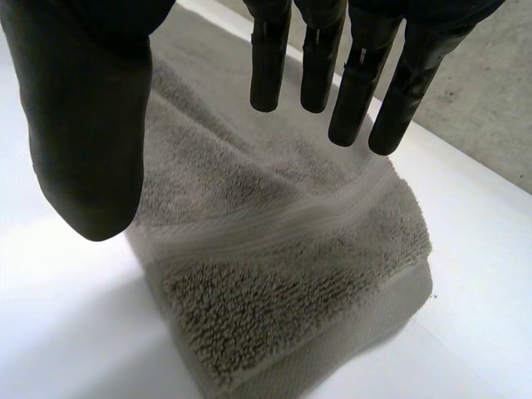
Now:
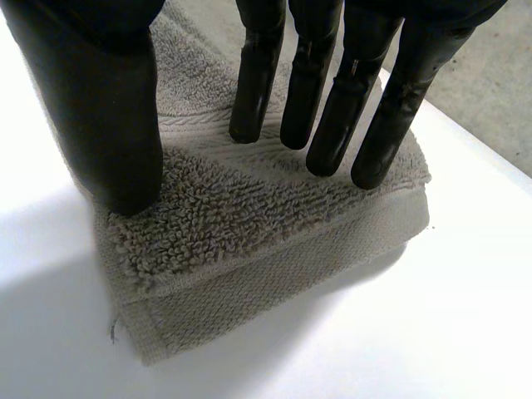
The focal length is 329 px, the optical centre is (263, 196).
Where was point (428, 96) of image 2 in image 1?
[429, 125]
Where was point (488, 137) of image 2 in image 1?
[491, 162]
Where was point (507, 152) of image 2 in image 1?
[511, 175]
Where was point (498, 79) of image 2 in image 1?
[494, 108]
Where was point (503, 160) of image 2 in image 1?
[508, 183]
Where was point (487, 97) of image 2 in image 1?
[486, 125]
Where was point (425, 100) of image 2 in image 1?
[427, 131]
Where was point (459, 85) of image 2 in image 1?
[458, 115]
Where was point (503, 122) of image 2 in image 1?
[504, 147]
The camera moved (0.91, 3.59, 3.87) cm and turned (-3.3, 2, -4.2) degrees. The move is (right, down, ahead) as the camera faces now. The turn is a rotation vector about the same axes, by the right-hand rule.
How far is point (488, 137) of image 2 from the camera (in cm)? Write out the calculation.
Match in image 1: (491, 162)
Lens distortion: small
Without the rotation = (491, 162) rotated by (3.3, -2, 4.2) degrees = (478, 160)
Disparity in y = 160 - 137 = 23 px
Pixels from centre = 160 - 196 = -36 px
Depth = (focal length × move down - pixels from centre × move ahead) / disparity = (329 × 3.59 - (-36) × 3.87) / 23 = (1181.11 - (-139.32)) / 23 = 1320.43 / 23 = 57.4 cm
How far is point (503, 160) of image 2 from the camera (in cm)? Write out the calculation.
Match in image 1: (508, 183)
Lens distortion: small
Without the rotation = (508, 183) rotated by (3.3, -2, 4.2) degrees = (492, 182)
Disparity in y = 182 - 160 = 22 px
Pixels from centre = 182 - 196 = -14 px
Depth = (focal length × move down - pixels from centre × move ahead) / disparity = (329 × 3.59 - (-14) × 3.87) / 22 = (1181.11 - (-54.18)) / 22 = 1235.29 / 22 = 56.1 cm
